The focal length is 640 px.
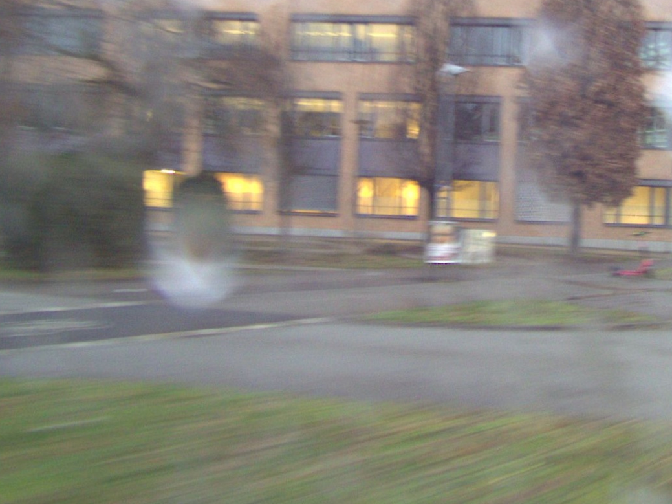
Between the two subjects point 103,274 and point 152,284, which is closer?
point 152,284

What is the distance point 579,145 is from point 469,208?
9.79 meters

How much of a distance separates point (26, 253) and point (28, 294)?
2776 mm

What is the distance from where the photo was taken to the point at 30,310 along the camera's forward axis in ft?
27.7

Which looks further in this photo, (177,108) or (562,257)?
(562,257)

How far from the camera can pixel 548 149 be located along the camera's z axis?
20.5 meters

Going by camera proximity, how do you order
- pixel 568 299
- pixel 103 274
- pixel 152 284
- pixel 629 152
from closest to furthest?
pixel 568 299, pixel 152 284, pixel 103 274, pixel 629 152

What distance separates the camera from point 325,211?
30560 millimetres

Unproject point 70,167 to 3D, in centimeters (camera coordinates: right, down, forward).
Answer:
(-467, -146, 1196)

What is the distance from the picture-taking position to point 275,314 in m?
8.81

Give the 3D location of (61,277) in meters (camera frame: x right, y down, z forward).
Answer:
(-4.61, 0.41, 11.54)

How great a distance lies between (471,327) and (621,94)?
14646 millimetres

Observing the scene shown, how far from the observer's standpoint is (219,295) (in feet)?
33.5

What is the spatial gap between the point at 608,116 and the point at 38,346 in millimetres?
18995

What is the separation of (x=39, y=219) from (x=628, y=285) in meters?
12.0

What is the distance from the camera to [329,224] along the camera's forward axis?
3041cm

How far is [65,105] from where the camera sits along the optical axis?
45.8 ft

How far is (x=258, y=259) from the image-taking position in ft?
55.1

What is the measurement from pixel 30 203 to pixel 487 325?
808 centimetres

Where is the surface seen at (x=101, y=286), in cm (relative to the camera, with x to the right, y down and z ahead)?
(-373, 52, 1087)

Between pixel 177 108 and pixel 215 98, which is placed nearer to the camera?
pixel 177 108

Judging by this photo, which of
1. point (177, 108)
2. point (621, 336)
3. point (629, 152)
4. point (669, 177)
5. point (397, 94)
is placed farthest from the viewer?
point (669, 177)

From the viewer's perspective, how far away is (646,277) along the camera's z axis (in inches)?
616
